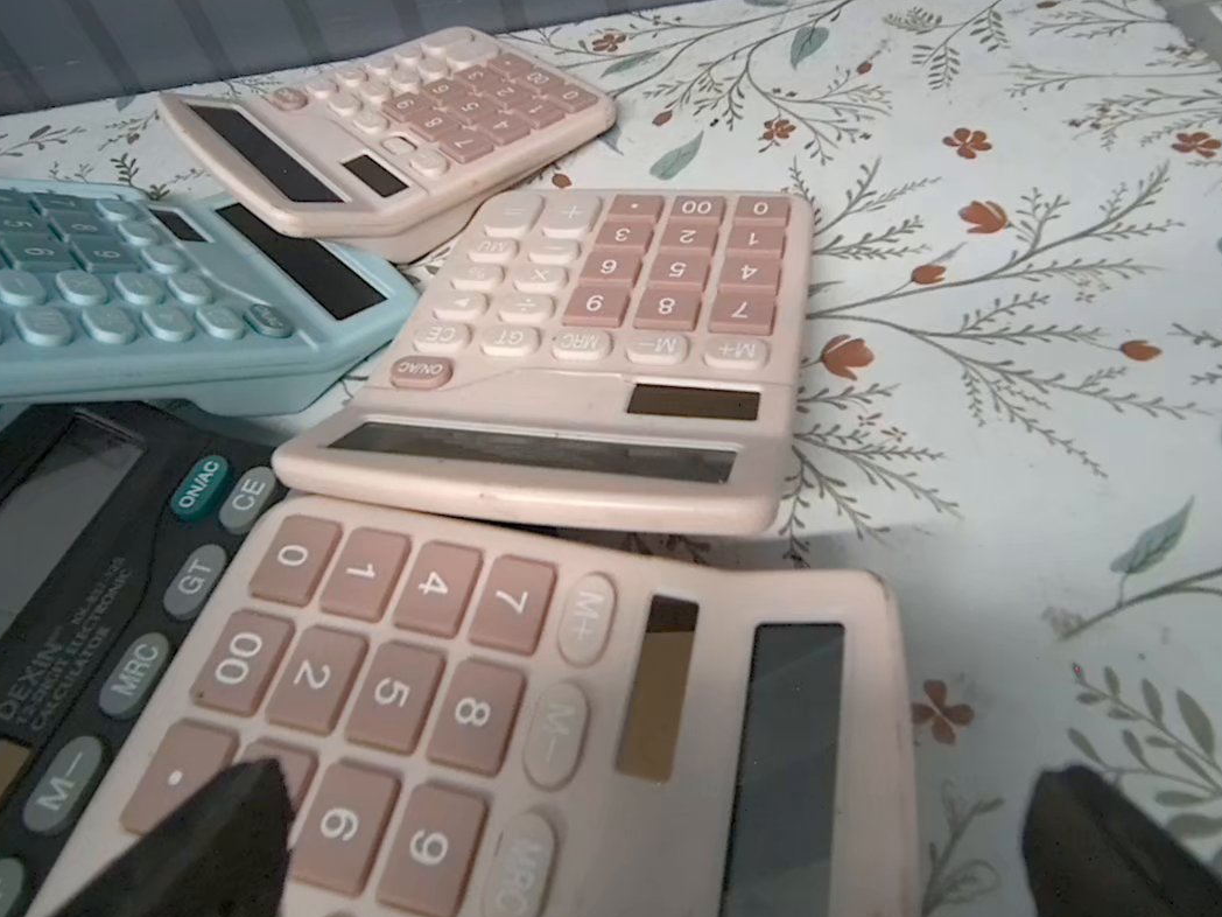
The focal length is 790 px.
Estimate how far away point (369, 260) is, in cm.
27.7
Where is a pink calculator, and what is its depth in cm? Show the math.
Pixel: (585, 743)
Endpoints: (98, 783), (912, 783)
Span in pixels = 912 - 98 = 814 px
Physical span ≈ 15.4 cm
Depth = focal length · physical span / span in pixels = 790 · 15.4 / 814 = 14.9 cm
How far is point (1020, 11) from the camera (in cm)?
35.7
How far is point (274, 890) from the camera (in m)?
0.092
